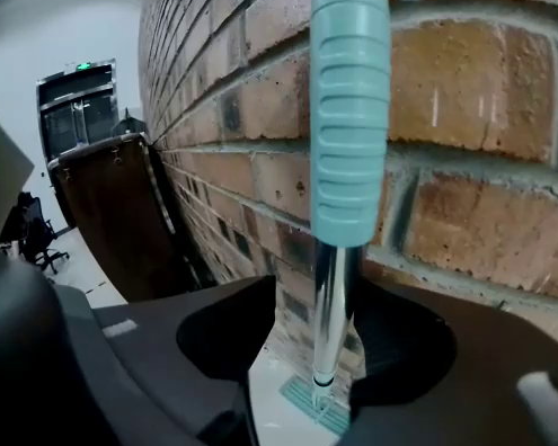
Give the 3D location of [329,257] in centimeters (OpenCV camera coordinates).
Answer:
(2.2, 1.6, 7.4)

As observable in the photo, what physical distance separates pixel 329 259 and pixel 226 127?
161 mm

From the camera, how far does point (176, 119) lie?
321mm

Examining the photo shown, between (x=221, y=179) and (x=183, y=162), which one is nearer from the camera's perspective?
(x=221, y=179)

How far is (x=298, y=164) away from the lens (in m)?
0.106

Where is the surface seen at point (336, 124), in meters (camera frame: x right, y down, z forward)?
(0.016, -0.029, 0.043)

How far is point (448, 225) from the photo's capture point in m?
0.053

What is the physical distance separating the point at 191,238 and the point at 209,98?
992 mm

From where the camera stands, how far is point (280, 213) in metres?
0.149

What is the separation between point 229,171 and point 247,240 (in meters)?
0.100

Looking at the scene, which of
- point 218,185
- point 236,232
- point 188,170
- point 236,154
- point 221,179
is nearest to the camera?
point 236,154

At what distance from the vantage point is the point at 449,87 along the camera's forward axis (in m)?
0.029

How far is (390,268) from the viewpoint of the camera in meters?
0.087

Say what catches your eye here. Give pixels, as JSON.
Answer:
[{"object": "brick wall", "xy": [493, 136]}, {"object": "dark door", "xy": [108, 215]}]

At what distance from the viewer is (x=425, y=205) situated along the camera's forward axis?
0.057m

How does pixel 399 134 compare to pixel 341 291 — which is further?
pixel 341 291

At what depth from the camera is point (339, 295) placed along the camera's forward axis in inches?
3.10
